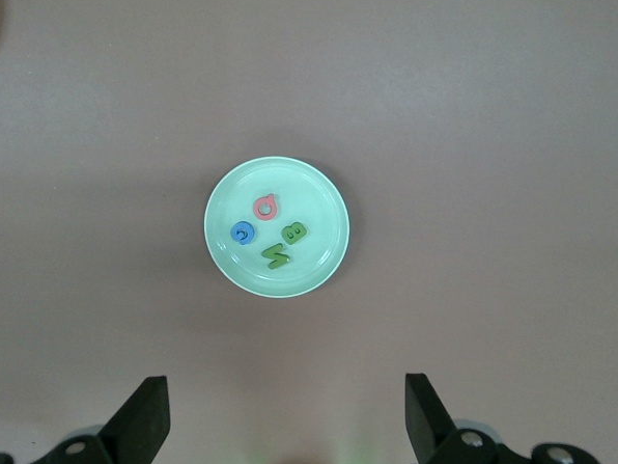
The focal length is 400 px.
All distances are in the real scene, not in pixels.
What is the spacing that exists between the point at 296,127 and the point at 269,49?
103 mm

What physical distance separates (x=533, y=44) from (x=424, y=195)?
22.9 centimetres

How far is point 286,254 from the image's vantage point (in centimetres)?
57.7

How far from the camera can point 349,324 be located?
604 millimetres

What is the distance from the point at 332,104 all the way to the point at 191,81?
0.621ft

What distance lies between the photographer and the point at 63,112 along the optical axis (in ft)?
1.811

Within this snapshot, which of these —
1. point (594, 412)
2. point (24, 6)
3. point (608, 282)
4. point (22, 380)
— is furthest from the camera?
point (22, 380)

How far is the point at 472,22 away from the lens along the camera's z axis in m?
0.497

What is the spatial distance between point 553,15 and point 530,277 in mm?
344

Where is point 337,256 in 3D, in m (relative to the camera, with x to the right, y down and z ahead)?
(0.040, 0.035, 0.559)

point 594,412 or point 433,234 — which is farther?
point 594,412

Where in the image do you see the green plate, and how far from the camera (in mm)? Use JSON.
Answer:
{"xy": [317, 201], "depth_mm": 558}

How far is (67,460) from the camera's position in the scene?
3.88 inches

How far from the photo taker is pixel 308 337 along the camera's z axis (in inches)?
24.14

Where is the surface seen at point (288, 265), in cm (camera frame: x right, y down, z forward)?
(-2.9, 4.8, 58.1)

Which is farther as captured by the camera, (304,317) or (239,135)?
(304,317)

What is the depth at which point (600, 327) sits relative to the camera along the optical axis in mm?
583

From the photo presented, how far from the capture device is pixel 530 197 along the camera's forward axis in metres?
0.544
